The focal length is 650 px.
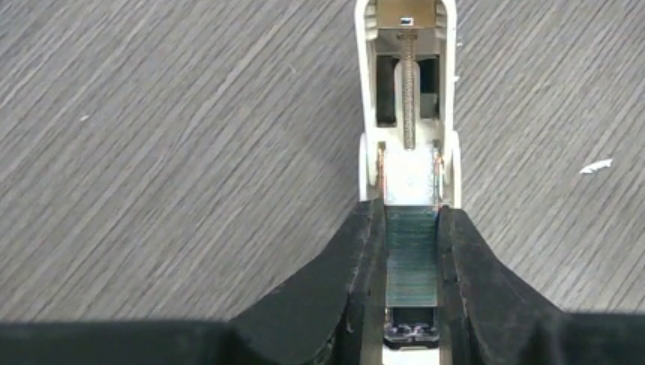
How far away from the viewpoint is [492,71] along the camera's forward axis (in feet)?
0.642

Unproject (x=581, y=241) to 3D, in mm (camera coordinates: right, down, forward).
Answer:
(76, 17, 183)

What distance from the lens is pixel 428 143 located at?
6.38 inches

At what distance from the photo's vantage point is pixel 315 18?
20.7 cm

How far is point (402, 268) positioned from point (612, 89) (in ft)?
0.298

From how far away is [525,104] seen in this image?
19.2cm

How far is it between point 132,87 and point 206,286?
0.218 ft

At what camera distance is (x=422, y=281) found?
0.521 ft

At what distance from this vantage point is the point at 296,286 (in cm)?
9.7

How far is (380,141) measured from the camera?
0.163 meters

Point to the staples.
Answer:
(414, 257)

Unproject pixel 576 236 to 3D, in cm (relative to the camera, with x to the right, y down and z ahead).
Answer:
(7.5, 1.6, 18.3)

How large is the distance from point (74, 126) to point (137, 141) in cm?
2.1

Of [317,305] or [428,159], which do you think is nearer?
[317,305]

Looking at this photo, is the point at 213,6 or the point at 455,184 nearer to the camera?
the point at 455,184

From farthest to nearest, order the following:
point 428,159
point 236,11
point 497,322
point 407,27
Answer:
point 236,11
point 428,159
point 407,27
point 497,322

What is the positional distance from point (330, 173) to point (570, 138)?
2.90 inches

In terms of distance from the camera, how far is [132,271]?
0.657ft
